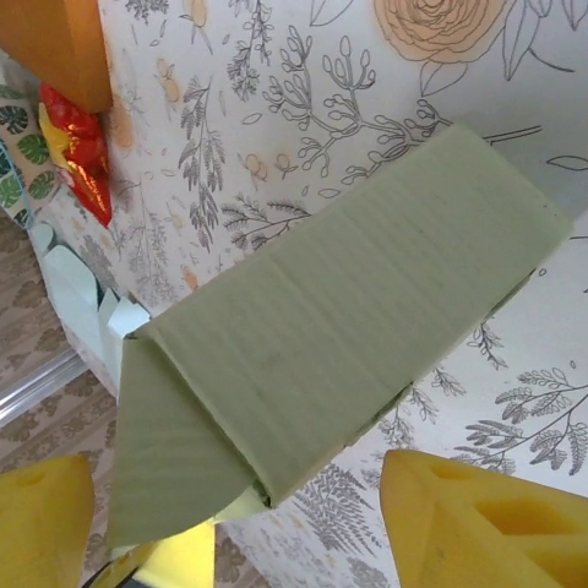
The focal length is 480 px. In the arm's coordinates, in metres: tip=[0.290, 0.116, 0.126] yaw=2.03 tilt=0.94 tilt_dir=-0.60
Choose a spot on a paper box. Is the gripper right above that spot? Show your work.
Paper box: pixel (270, 370)
Where the gripper would land: (526, 224)
Gap right in the picture ≈ -0.007 m
Gap up in the picture ≈ 0.015 m, after correcting for the viewing angle (in raw pixels, the point is below the landing spot)
Picture right, in the arm's axes = (cos(yaw), sin(yaw)) = (cos(2.03), sin(2.03)) = (-0.443, 0.896)
Picture up, in the arm's axes = (-sin(yaw), cos(yaw)) = (-0.896, -0.443)
Move = gap right · picture right + gap up · picture up = -0.007 · (-0.443, 0.896) + 0.015 · (-0.896, -0.443) = (-0.010, -0.013) m
New position = tip + move = (0.290, 0.116) + (-0.010, -0.013) = (0.280, 0.103) m
Distance to move = √((-0.010)² + (-0.013)²) = 0.016 m
Lined up (within 0.02 m)? 0.016 < 0.02, so yes
